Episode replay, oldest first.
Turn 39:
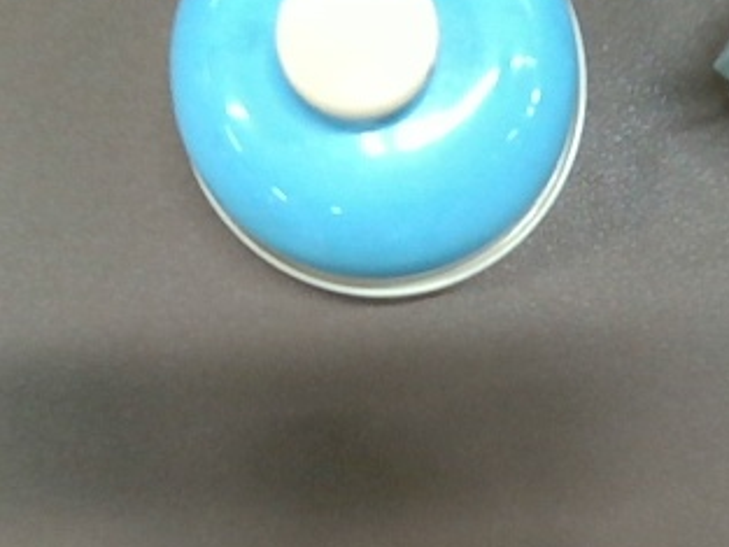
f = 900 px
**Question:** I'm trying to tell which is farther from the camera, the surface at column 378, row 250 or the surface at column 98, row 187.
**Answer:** The surface at column 98, row 187 is more distant.

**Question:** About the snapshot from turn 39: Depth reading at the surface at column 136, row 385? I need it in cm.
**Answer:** I'd estimate 15.6 cm.

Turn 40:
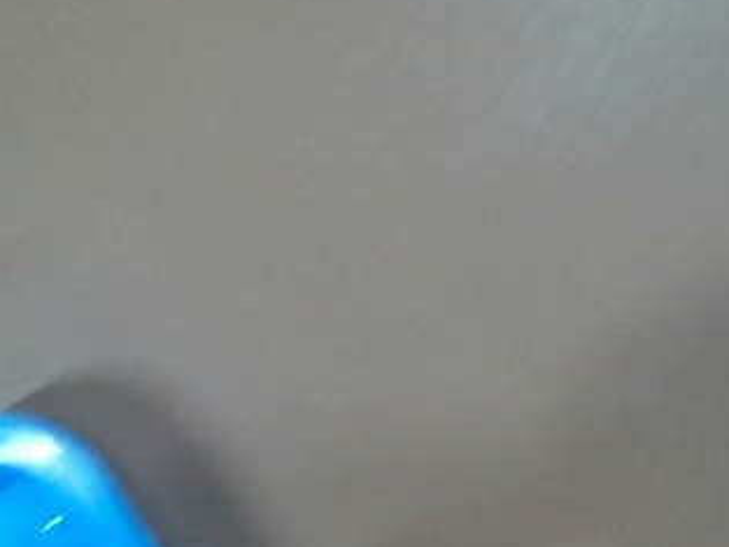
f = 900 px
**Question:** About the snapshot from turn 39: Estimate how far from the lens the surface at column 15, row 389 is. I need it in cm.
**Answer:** That's 15.9 cm.

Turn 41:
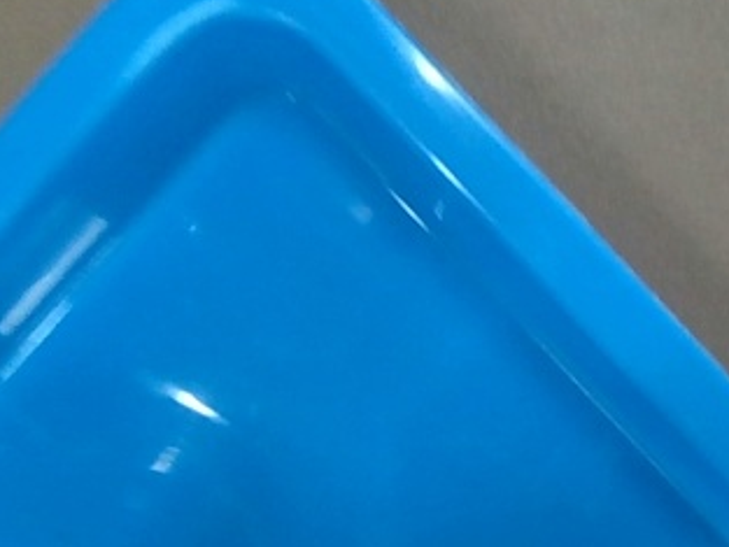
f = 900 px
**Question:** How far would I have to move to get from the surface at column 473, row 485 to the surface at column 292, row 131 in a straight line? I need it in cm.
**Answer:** Just about 9.1 cm.

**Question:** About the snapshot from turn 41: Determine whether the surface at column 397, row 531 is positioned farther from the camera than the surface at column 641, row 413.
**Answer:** yes

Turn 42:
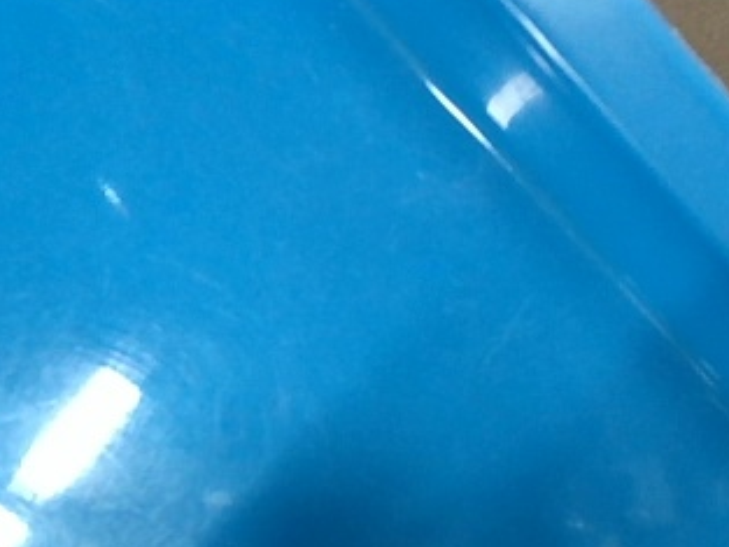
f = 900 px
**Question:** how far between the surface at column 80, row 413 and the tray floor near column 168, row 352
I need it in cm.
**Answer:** Looks like 1.9 cm.

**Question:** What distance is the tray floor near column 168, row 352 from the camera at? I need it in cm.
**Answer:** I'd say 15.5 cm.

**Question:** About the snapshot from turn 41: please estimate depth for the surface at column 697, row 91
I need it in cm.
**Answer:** 19.8 cm from the camera.

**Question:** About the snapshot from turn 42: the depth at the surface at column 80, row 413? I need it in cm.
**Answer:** Approximately 15.7 cm.

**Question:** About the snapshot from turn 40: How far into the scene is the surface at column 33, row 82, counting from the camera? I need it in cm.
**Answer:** Roughly 29.1 cm.

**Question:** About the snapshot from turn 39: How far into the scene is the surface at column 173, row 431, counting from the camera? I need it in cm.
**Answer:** I'd say 15.5 cm.

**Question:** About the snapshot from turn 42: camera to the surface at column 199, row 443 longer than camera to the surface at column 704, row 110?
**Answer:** yes

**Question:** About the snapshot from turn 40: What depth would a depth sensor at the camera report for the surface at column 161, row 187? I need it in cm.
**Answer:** Maybe 28.7 cm.

